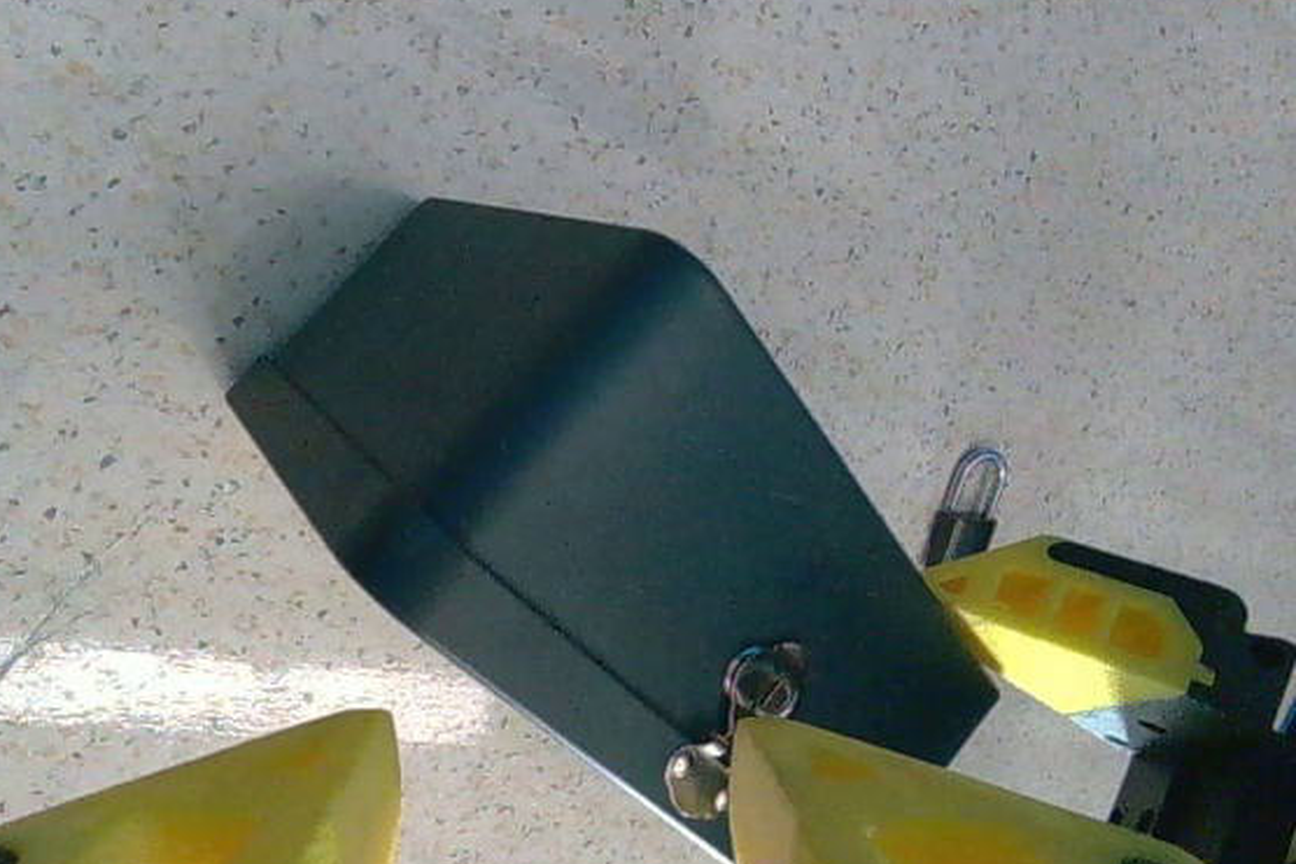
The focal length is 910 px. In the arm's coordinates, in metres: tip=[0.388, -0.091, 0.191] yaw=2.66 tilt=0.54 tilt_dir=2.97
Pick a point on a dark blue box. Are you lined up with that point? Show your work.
Dark blue box: at (597, 478)
Spot straight below the gripper: (371, 536)
Gap right in the picture: about 0.036 m
Gap up in the picture: about 0.006 m
Picture right, in the arm's axes = (cos(yaw), sin(yaw)) = (cos(2.66), sin(2.66)) = (-0.886, 0.463)
Picture up, in the arm's axes = (-sin(yaw), cos(yaw)) = (-0.463, -0.886)
Move = gap right * picture right + gap up * picture up = 0.036 * (-0.886, 0.463) + 0.006 * (-0.463, -0.886) = (-0.035, 0.011) m
New position = tip + move = (0.388, -0.091) + (-0.035, 0.011) = (0.353, -0.080) m
Distance to move = sqrt((-0.035)^2 + 0.011^2) = 0.037 m
Lined up (within 0.02 m)? 0.037 >= 0.02, so no
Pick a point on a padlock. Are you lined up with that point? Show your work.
Padlock: at (973, 499)
Spot straight below the gripper: (371, 536)
Gap right in the picture: about 0.306 m
Gap up in the picture: about -0.095 m (measured in the arm's xy plane; from this camera angle, the point appears above the landing spot)
Picture right, in the arm's axes = (cos(yaw), sin(yaw)) = (cos(2.66), sin(2.66)) = (-0.886, 0.463)
Picture up, in the arm's axes = (-sin(yaw), cos(yaw)) = (-0.463, -0.886)
Move = gap right * picture right + gap up * picture up = 0.306 * (-0.886, 0.463) + (-0.095) * (-0.463, -0.886) = (-0.227, 0.226) m
New position = tip + move = (0.388, -0.091) + (-0.227, 0.226) = (0.161, 0.135) m
Distance to move = sqrt((-0.227)^2 + 0.226^2) = 0.320 m
Lined up (within 0.02 m)? 0.320 >= 0.02, so no
